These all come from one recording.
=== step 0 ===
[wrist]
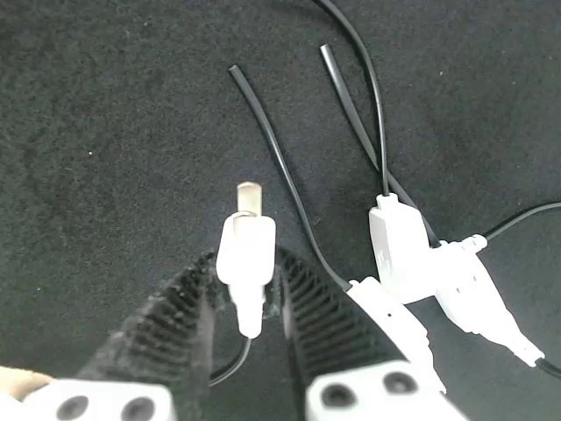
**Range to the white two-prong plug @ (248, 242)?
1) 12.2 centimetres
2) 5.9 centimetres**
1

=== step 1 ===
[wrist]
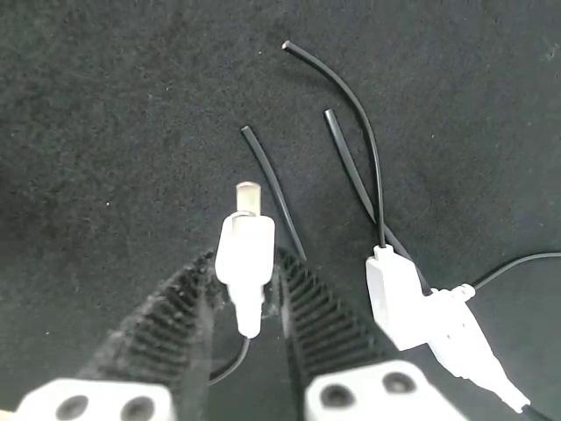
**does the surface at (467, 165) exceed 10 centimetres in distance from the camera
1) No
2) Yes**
2

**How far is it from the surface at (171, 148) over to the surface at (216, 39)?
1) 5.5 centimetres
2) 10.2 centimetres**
1

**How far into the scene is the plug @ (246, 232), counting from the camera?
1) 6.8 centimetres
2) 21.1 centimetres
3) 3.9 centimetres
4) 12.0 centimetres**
4

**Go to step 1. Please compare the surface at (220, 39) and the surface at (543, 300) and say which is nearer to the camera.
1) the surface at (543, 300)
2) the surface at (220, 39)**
2

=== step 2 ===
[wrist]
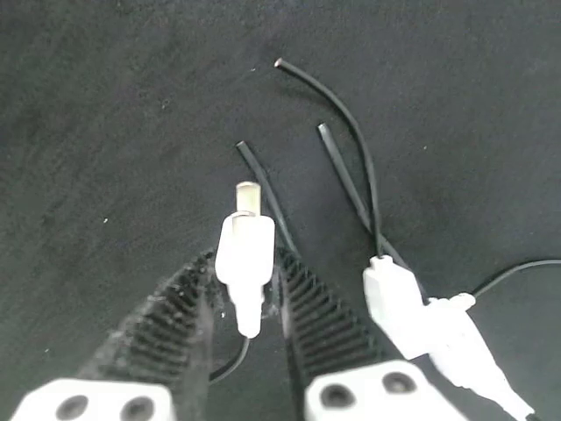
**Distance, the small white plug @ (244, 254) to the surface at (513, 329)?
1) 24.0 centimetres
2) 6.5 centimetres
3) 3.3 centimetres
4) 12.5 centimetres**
1

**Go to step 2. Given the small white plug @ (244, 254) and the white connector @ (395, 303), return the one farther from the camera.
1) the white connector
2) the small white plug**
1

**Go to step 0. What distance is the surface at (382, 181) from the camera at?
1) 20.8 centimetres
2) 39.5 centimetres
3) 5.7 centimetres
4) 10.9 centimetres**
1

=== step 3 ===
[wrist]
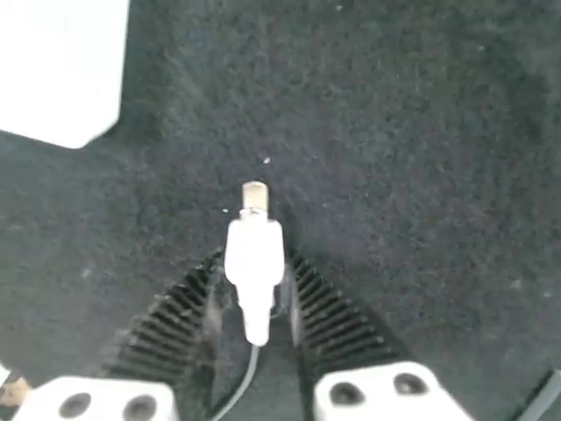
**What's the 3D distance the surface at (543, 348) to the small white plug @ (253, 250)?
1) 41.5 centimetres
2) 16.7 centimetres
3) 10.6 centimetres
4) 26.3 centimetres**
3

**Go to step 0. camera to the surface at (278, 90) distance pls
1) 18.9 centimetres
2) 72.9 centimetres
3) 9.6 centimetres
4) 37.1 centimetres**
1

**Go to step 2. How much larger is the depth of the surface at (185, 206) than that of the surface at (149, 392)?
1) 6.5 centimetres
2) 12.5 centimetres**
2

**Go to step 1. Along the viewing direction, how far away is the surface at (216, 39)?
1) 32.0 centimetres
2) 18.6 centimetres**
2

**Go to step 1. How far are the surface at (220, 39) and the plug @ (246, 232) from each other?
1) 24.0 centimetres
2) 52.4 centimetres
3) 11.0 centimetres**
3

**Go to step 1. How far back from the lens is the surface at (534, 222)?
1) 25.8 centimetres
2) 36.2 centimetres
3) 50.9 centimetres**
1

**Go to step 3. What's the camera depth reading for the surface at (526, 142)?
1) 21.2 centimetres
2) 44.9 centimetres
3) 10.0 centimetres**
3

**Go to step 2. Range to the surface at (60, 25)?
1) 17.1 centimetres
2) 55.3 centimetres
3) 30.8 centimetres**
1

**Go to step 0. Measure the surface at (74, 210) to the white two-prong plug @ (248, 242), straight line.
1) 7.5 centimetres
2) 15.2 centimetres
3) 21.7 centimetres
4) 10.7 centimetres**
4

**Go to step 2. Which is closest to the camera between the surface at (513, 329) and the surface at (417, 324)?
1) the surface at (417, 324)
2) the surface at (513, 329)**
1

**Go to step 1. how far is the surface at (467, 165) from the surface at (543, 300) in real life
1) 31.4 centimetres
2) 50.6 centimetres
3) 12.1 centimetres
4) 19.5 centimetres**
3

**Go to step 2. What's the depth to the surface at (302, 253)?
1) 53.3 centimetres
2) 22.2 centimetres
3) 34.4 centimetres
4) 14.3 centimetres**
2

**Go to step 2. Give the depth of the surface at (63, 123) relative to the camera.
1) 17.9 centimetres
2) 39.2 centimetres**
1

